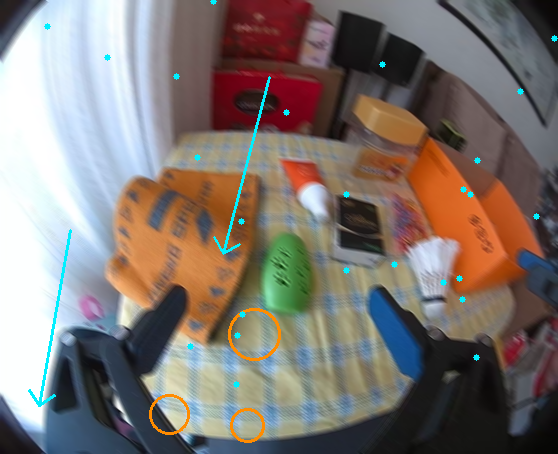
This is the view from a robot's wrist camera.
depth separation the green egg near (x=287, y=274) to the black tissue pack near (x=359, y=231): 0.039 metres
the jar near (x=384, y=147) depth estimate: 0.230 metres
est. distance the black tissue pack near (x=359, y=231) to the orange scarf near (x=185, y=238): 0.164 metres
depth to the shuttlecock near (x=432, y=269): 0.183 metres
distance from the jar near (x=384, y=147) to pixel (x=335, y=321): 0.205 metres
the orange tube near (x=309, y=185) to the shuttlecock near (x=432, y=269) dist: 0.168 metres
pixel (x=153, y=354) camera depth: 0.063 metres
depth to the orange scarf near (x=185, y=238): 0.161 metres
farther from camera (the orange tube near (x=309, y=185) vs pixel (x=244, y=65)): pixel (x=244, y=65)
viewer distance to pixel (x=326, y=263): 0.212 metres
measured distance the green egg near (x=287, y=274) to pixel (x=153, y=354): 0.121 metres
